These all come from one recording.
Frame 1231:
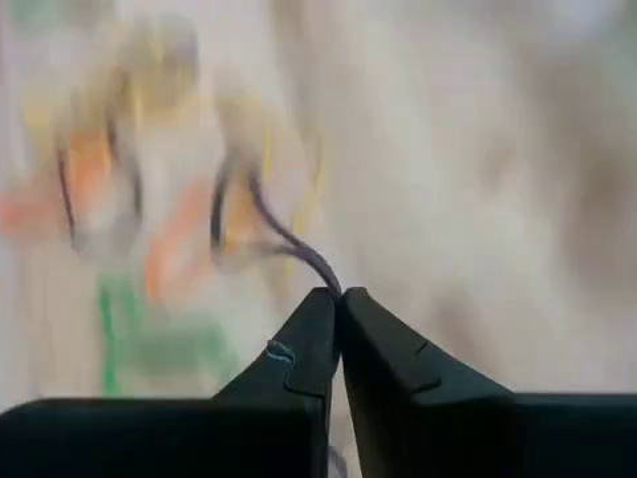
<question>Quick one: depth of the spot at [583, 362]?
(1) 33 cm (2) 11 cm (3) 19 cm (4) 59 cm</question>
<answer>(3)</answer>
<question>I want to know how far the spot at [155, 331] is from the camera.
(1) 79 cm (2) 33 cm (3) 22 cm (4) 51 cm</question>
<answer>(3)</answer>
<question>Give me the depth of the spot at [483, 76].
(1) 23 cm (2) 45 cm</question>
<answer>(1)</answer>
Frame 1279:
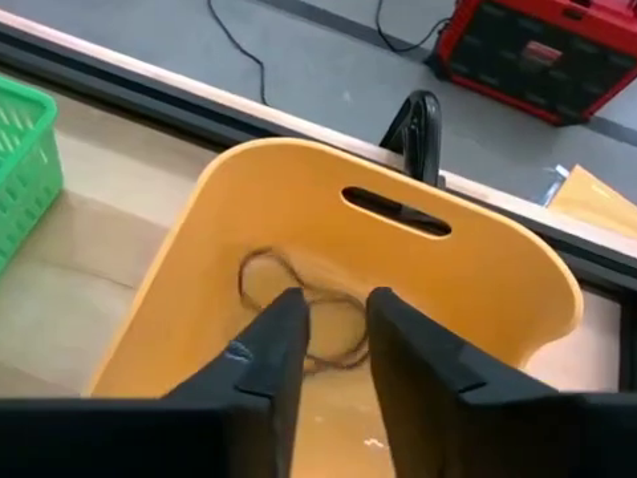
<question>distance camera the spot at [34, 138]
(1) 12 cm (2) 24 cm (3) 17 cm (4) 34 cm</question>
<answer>(3)</answer>
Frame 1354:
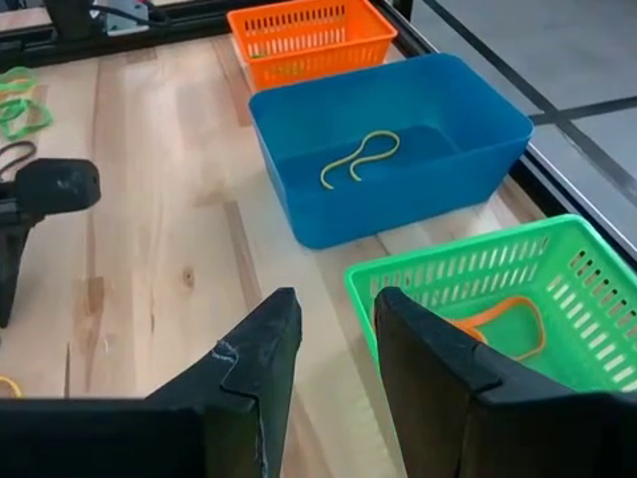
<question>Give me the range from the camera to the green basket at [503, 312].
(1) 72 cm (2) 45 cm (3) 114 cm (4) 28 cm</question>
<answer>(4)</answer>
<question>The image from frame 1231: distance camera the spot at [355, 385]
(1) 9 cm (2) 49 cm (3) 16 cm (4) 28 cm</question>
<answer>(1)</answer>
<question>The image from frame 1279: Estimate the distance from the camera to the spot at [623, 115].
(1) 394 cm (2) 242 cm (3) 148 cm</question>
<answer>(3)</answer>
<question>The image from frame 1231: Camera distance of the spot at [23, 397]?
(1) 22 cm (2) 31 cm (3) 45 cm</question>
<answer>(1)</answer>
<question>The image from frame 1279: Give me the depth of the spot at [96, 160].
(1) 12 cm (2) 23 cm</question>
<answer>(2)</answer>
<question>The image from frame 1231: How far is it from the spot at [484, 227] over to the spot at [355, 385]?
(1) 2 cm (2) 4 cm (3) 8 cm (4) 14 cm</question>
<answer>(4)</answer>
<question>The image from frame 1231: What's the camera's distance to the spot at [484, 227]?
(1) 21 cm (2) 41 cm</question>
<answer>(1)</answer>
